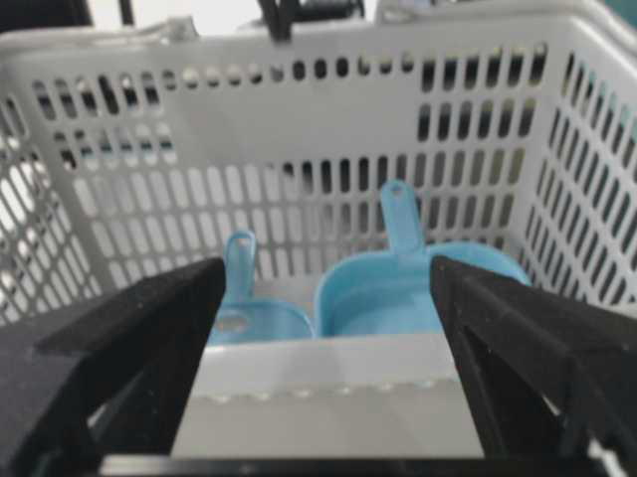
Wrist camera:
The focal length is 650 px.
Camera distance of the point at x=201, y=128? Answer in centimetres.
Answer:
49.3cm
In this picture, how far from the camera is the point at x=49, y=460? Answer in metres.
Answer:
0.079m
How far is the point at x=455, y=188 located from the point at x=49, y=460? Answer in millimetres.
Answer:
481mm
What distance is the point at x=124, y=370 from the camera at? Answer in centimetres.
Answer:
9.9cm
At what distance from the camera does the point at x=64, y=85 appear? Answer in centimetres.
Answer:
48.0cm
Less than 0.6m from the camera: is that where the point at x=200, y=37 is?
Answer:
Yes
